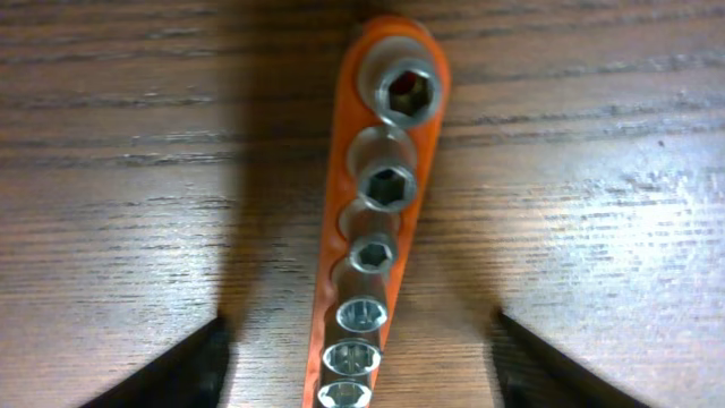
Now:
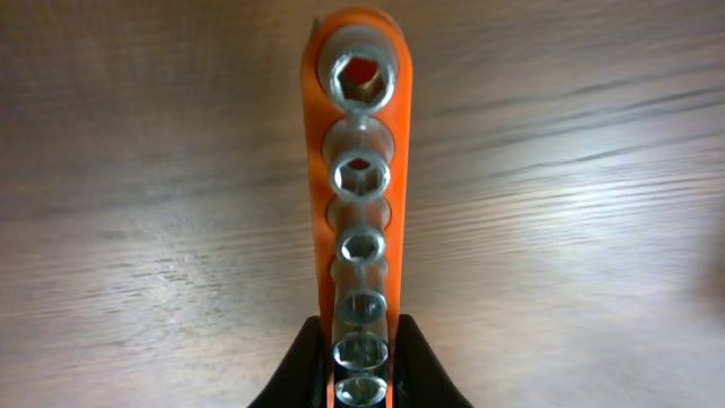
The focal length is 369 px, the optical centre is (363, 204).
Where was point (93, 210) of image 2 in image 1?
[203, 173]
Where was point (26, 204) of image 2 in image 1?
[121, 158]
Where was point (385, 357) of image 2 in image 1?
on the gripper
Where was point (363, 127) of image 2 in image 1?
moved
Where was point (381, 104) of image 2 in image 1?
moved
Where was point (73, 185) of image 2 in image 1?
[184, 136]
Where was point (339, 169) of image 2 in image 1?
moved
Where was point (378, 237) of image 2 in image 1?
moved
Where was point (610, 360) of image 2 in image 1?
out of view
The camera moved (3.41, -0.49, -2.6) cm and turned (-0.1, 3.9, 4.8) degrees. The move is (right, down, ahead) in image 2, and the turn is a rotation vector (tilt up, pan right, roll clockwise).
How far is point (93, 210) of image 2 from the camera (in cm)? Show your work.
In image 1: (203, 173)
Lens distortion: small
Corrected for the turn = (203, 173) rotated by (0.1, -3.9, -4.8) degrees = (170, 186)
Parallax in x = 170 − 93 = 77 px
Pixels from centre = 170 − 363 = -193 px
Depth = (focal length × move right − pixels from centre × move ahead) / parallax = (369 × 3.41 − (-193) × (-2.6)) / 77 = (1258.29 − 501.8) / 77 = 756.49 / 77 = 9.8 cm
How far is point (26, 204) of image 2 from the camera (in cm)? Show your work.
In image 1: (121, 158)
Lens distortion: small
Corrected for the turn = (121, 158) rotated by (0.1, -3.9, -4.8) degrees = (80, 178)
Parallax in x = 80 − 26 = 54 px
Pixels from centre = 80 − 363 = -283 px
Depth = (focal length × move right − pixels from centre × move ahead) / parallax = (369 × 3.41 − (-283) × (-2.6)) / 54 = (1258.29 − 735.8) / 54 = 522.49 / 54 = 9.7 cm
